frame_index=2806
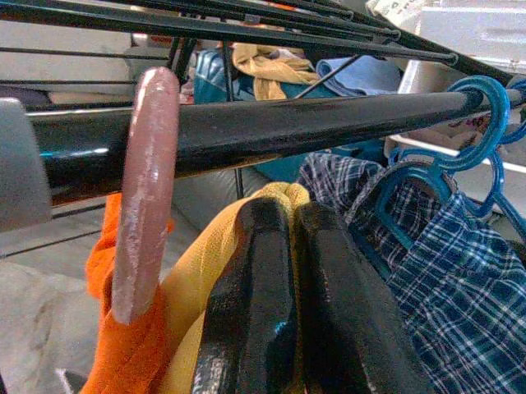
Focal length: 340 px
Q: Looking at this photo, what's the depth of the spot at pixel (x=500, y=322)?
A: 223 mm.
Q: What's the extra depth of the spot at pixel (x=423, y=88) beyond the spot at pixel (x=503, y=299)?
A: 581 mm.
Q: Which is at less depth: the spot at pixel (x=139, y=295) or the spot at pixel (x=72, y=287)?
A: The spot at pixel (x=139, y=295).
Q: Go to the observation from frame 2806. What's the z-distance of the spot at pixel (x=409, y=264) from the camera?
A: 259 mm.
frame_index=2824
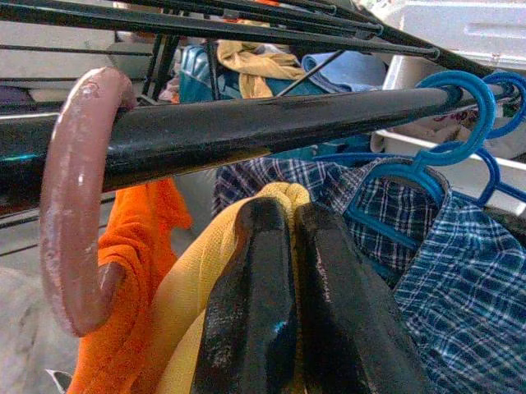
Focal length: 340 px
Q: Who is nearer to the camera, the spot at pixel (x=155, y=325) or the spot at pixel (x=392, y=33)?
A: The spot at pixel (x=155, y=325).
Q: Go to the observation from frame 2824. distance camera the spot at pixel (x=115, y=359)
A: 113 mm.
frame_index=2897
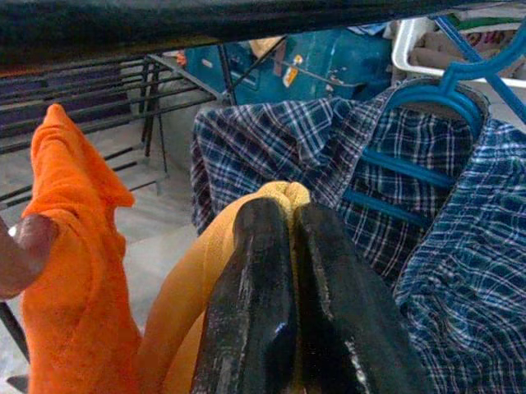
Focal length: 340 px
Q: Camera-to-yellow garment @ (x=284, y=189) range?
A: 109 mm.
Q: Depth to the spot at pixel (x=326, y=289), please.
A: 61 mm.
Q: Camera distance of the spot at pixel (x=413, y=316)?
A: 289 mm.
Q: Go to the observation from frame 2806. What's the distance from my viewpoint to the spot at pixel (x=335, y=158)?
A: 345 mm.
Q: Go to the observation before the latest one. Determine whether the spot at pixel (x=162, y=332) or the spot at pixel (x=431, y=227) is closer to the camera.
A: The spot at pixel (x=162, y=332).
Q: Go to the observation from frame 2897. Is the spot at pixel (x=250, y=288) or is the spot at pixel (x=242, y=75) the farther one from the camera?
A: The spot at pixel (x=242, y=75).
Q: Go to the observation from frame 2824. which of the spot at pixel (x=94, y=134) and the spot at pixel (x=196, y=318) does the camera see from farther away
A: The spot at pixel (x=196, y=318).
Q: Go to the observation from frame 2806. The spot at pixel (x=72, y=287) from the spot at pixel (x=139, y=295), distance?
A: 1144 mm.
